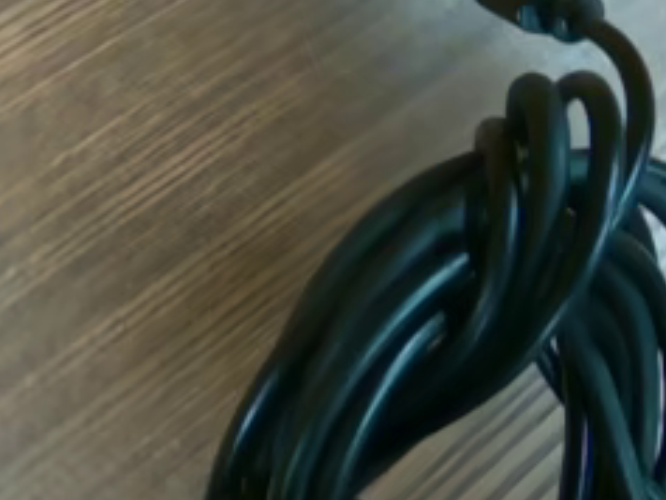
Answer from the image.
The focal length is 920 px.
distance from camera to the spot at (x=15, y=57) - 18.6cm
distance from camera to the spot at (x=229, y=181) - 20.4cm
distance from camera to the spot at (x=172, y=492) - 20.0cm
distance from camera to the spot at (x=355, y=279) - 9.9cm
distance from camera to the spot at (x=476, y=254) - 10.0cm
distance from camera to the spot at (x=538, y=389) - 23.7cm
